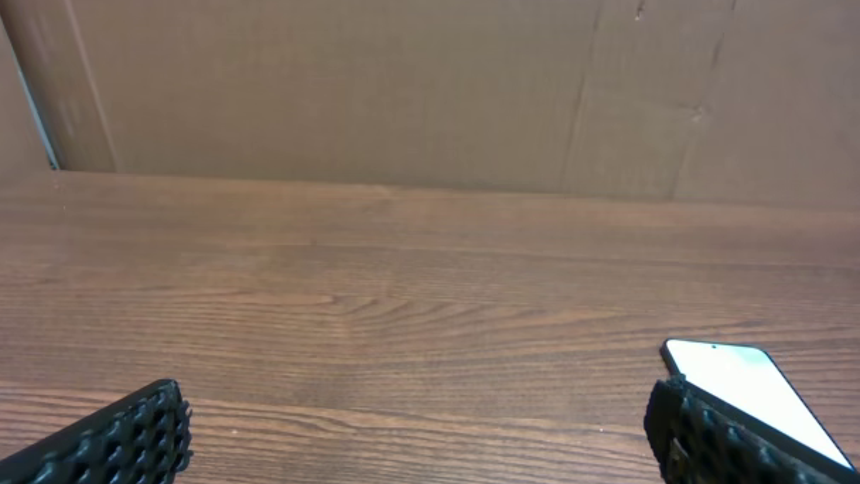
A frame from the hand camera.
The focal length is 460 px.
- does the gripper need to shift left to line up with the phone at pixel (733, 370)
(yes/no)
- No.
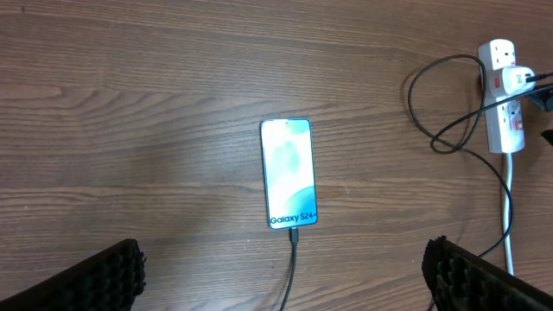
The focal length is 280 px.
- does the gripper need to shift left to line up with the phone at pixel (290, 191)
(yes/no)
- No.
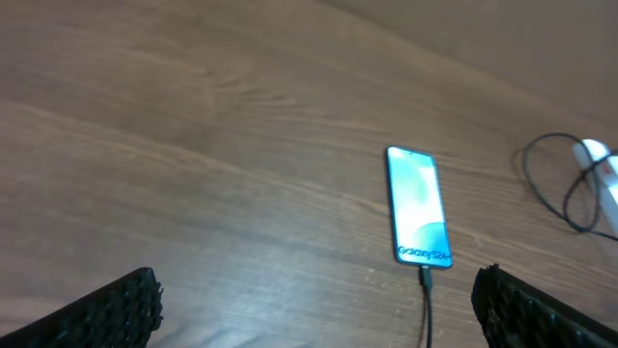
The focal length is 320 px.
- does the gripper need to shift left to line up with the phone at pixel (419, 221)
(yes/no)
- No.
